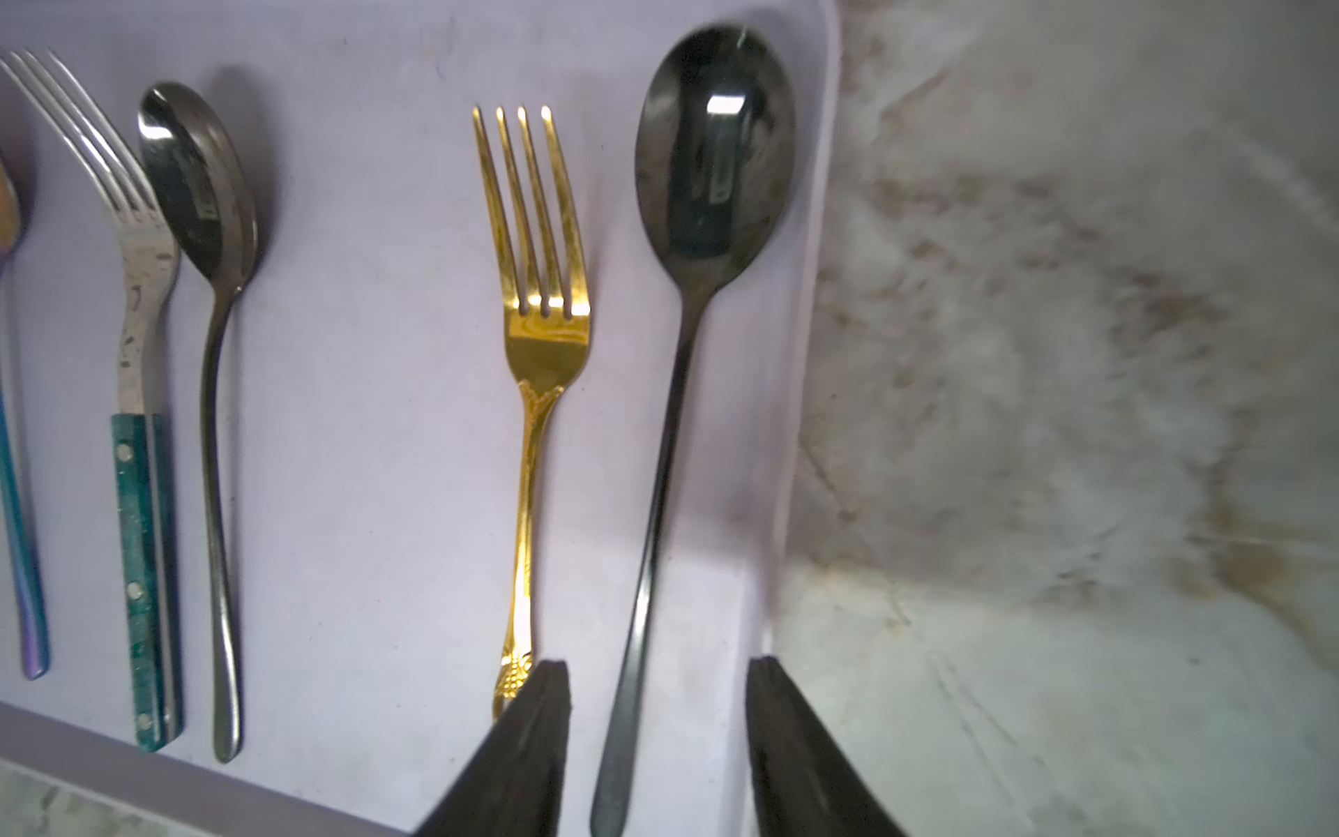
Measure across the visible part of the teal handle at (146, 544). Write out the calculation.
Real size ≈ 11.4 cm
Edges: (138, 414), (159, 748)
Size in pixels = √((159 − 138)² + (748 − 414)²) = 335 px
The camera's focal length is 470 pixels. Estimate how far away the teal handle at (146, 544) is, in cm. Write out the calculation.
Distance from the camera = focal length × real size / size in pixels = 470 × 11.4 / 335 = 16.0 cm
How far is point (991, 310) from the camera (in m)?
0.119
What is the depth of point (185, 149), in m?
0.137
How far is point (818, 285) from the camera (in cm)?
12.6
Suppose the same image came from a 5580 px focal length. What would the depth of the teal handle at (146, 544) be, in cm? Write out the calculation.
Distance from the camera = focal length × real size / size in pixels = 5580 × 11.4 / 335 = 189.9 cm
